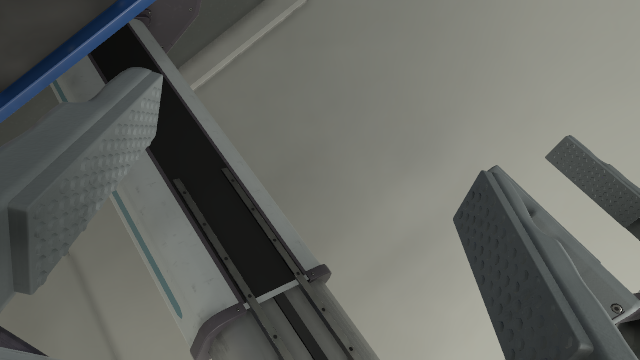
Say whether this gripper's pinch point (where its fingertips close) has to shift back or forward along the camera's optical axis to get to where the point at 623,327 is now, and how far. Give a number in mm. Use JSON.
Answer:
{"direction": "forward", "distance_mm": 83}

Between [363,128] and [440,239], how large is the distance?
356 mm

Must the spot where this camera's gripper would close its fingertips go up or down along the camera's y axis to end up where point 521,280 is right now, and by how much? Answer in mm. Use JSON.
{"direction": "down", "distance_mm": 34}

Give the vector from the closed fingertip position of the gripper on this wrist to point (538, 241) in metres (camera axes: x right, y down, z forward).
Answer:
(0.057, 0.025, -0.030)

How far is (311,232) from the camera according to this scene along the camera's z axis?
1136 mm

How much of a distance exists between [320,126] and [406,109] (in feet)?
0.777

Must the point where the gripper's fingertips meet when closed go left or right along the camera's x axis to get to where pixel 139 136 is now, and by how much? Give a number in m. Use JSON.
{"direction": "left", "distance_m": 0.051}

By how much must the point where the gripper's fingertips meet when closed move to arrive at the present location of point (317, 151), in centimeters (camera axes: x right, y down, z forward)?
(-0.7, -6.9, 106.1)

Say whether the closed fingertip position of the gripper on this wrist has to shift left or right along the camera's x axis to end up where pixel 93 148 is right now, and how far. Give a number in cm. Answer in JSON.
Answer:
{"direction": "left", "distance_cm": 4.9}

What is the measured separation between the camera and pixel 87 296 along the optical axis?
48.36 inches

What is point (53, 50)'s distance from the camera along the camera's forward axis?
0.913 ft

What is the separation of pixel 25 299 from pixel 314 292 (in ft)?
2.626

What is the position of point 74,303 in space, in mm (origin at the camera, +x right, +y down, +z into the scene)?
(-641, 322, 1160)

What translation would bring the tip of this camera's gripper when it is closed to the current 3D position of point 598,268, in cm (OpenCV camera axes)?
(13.3, 5.1, 6.6)

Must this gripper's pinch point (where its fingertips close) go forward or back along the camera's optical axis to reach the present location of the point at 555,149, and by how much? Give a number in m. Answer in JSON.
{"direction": "forward", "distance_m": 0.177}

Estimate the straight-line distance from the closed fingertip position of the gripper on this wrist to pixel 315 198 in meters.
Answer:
1.020

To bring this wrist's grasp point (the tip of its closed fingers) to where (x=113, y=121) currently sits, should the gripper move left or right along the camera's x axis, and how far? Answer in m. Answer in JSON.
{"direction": "left", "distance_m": 0.048}

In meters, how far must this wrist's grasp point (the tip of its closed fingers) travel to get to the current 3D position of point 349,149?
1.045

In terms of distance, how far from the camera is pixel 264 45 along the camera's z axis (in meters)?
1.370

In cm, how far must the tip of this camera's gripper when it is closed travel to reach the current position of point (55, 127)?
7.6
